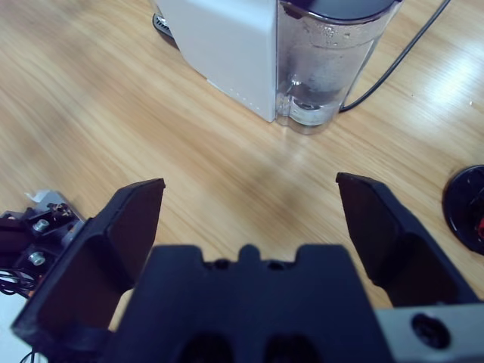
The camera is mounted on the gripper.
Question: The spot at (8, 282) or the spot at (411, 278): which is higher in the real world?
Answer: The spot at (411, 278)

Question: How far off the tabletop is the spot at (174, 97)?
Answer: 0.000 meters

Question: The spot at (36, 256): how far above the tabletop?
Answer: 0.040 meters

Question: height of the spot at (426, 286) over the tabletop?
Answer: 0.214 meters

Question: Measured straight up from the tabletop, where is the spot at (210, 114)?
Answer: 0.000 meters

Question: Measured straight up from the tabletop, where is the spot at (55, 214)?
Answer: 0.036 meters

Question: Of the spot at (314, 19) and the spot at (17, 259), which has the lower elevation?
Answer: The spot at (17, 259)

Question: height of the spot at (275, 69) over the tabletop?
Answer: 0.100 meters

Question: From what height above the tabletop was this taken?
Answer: 0.290 meters

